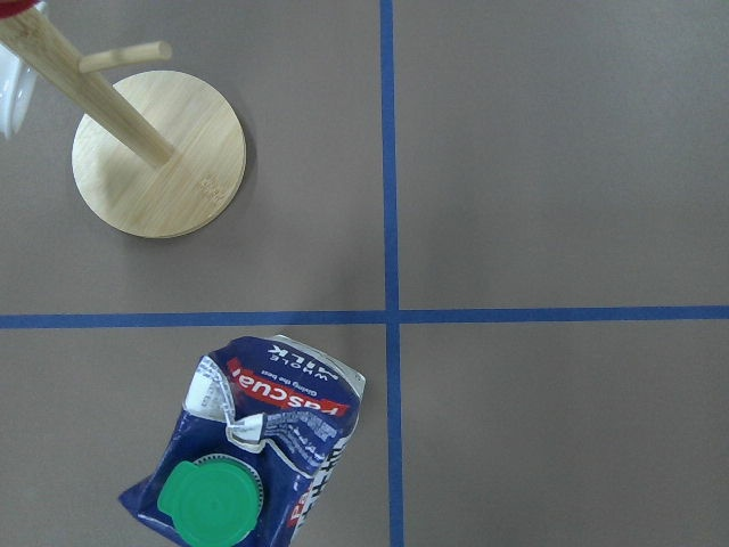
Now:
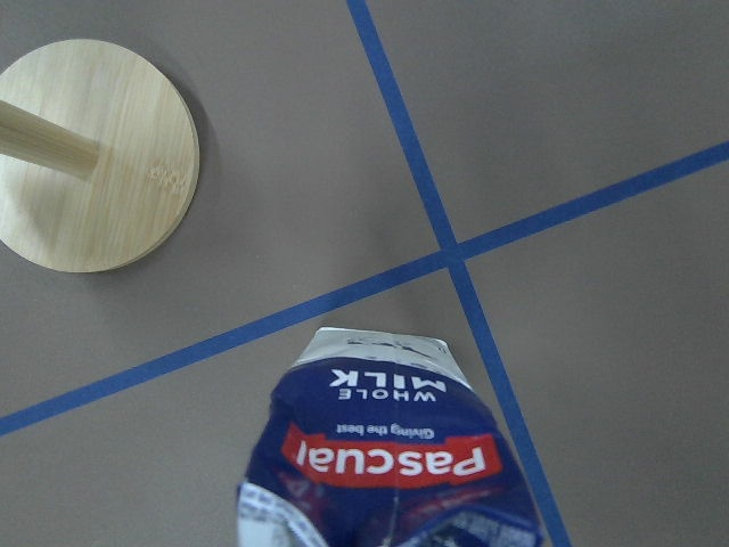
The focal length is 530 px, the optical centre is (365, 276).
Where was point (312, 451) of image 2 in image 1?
[242, 376]
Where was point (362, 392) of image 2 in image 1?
[285, 361]
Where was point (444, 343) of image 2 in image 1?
[364, 378]
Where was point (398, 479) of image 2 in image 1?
[284, 405]
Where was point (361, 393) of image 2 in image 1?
[284, 361]
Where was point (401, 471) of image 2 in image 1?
[288, 403]
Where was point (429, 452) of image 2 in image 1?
[309, 401]
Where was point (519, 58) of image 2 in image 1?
[486, 198]
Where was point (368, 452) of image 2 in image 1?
[274, 388]
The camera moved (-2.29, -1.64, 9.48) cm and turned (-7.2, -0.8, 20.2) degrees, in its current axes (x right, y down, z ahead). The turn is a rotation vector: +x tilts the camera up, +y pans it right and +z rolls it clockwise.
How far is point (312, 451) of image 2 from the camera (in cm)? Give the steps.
Same point in image 1: (242, 376)
Lens distortion: small
Without the rotation = (242, 376) rotated by (7.2, 0.8, -20.2) degrees = (282, 343)
Shift in y = 343 - 451 = -108 px
Pixels from centre = 343 - 276 = 67 px
Depth = (focal length * move down - pixels from centre * move ahead) / shift = (530 * (-1.64) - 67 * 9.48) / (-108) = (-869.2 - 635.16) / (-108) = -1504.36 / (-108) = 13.9 cm
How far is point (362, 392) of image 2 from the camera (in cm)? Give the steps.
Same point in image 1: (285, 361)
Lens distortion: small
Without the rotation = (285, 361) rotated by (7.2, 0.8, -20.2) degrees = (316, 316)
Shift in y = 316 - 392 = -76 px
Pixels from centre = 316 - 276 = 40 px
Depth = (focal length * move down - pixels from centre * move ahead) / shift = (530 * (-1.64) - 40 * 9.48) / (-76) = (-869.2 - 379.2) / (-76) = -1248.4 / (-76) = 16.4 cm
